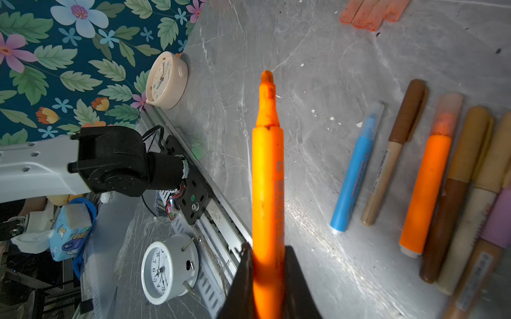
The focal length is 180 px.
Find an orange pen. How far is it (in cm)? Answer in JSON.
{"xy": [263, 250], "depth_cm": 7.1}
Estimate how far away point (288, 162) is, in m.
0.237
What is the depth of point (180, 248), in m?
0.278
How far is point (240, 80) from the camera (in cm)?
31.8
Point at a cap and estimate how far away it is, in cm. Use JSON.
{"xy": [449, 101], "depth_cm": 15.3}
